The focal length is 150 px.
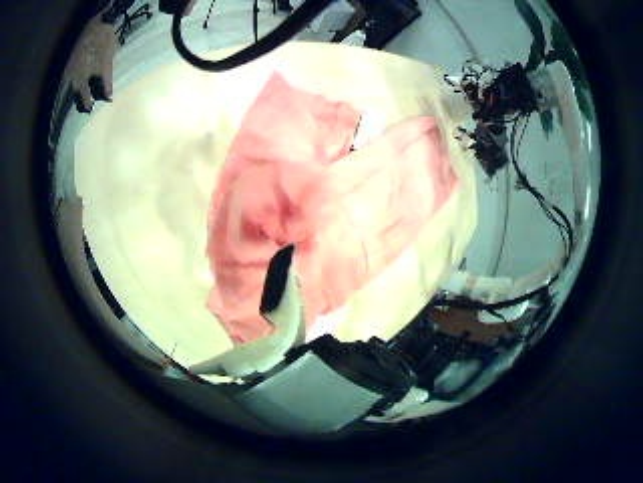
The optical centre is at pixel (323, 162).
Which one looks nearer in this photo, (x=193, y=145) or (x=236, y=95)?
(x=193, y=145)

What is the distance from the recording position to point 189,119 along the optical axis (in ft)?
0.49

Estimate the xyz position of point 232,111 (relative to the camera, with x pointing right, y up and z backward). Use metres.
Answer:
(-0.119, 0.067, -0.174)

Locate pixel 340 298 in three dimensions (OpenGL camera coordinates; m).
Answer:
(0.029, -0.232, -0.203)

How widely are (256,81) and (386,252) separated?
363 mm

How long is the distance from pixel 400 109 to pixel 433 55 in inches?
41.13

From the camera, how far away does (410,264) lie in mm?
278

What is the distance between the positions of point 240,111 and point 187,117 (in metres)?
0.07

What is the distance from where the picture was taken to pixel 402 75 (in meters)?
0.33

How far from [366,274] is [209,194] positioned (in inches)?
10.93

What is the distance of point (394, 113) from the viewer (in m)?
0.29

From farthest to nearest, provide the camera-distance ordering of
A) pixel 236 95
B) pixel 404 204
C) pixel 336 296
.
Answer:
pixel 404 204, pixel 336 296, pixel 236 95

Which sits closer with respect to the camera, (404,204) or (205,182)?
(205,182)

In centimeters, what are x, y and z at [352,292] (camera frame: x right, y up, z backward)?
(5.1, -22.9, -21.3)

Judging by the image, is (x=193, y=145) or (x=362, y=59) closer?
(x=193, y=145)

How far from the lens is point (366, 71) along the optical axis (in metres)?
0.28

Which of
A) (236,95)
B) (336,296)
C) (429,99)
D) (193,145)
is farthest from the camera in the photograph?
(429,99)

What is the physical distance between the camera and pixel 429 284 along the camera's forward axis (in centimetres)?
31.1

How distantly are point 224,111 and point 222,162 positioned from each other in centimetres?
6.6

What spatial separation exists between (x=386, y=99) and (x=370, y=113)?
6.6 cm

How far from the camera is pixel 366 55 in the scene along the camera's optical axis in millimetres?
287

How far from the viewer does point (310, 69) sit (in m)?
0.23

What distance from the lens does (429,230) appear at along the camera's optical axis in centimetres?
31.1
